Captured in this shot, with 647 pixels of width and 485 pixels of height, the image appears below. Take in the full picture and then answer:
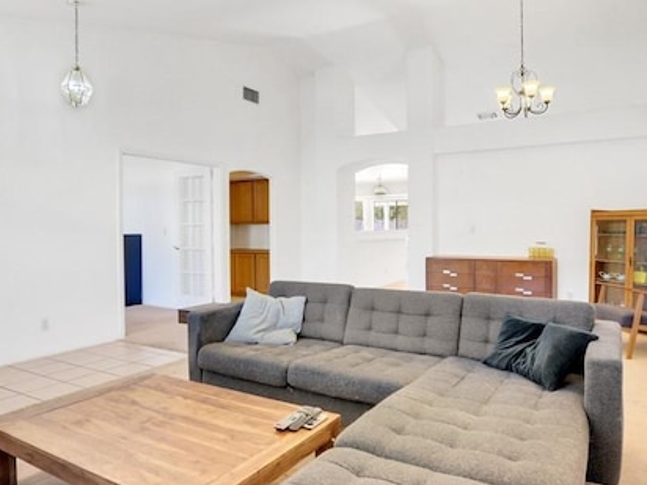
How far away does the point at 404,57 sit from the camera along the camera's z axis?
257 inches

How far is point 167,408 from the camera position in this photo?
88.3 inches

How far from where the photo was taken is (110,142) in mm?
5065

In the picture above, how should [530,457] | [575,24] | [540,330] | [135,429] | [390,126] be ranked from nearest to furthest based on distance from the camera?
[530,457] < [135,429] < [540,330] < [575,24] < [390,126]

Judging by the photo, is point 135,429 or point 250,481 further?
point 135,429

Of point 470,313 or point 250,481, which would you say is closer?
point 250,481

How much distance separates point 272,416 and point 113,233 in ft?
12.0

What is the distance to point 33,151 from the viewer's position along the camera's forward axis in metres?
4.51

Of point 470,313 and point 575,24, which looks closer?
point 470,313

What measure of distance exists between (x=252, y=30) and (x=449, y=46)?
2.56m

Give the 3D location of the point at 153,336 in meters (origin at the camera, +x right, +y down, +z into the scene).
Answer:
(-1.84, 1.02, 5.30)

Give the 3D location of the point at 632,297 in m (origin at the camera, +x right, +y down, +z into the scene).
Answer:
(3.36, 0.60, 5.02)

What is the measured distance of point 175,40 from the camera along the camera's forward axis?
5607 millimetres

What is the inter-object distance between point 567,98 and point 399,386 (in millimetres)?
6860

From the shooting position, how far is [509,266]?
565cm

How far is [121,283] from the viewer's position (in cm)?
523

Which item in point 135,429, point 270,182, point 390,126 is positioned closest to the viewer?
point 135,429

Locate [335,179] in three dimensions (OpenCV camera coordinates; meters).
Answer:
(0.19, -0.96, 7.20)

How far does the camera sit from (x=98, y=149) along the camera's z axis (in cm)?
497

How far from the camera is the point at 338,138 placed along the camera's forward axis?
7.20 meters

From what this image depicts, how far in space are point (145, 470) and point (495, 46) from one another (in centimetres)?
609

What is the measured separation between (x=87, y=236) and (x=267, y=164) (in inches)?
110

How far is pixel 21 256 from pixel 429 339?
12.3 feet
